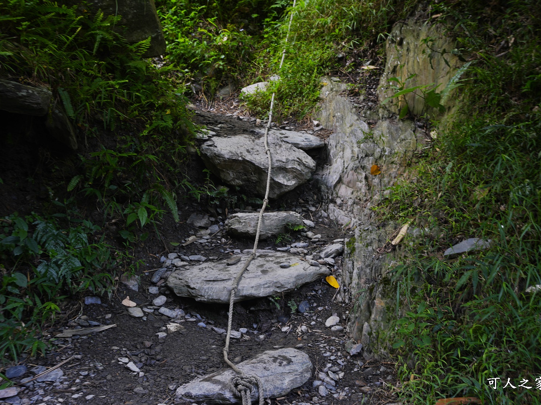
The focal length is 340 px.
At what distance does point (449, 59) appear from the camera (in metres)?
3.39

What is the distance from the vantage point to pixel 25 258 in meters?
2.46

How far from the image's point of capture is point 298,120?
189 inches

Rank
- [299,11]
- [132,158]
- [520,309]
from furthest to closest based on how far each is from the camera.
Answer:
[299,11]
[132,158]
[520,309]

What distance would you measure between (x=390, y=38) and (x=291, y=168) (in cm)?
212

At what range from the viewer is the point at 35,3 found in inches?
111

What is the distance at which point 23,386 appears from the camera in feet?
6.73

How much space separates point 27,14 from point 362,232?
3429 mm

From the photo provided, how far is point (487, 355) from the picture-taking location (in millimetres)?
1889

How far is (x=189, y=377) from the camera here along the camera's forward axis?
91.1 inches

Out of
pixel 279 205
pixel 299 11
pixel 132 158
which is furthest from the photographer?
pixel 299 11

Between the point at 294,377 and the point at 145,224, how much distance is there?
195 cm

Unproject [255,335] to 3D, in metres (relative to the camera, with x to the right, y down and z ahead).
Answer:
(-0.12, 1.11, 2.82)

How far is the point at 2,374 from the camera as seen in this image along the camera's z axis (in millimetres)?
2046

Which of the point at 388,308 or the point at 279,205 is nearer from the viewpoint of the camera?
the point at 388,308

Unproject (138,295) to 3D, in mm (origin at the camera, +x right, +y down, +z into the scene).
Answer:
(-1132, 797, 2942)

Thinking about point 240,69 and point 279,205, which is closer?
point 279,205

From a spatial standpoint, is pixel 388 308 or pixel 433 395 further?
pixel 388 308

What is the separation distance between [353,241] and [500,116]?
5.20 ft

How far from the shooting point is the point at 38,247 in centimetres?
248

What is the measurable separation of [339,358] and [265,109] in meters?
3.53

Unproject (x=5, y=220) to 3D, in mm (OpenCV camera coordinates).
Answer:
(-1880, 130, 2455)

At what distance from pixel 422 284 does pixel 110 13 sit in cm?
375
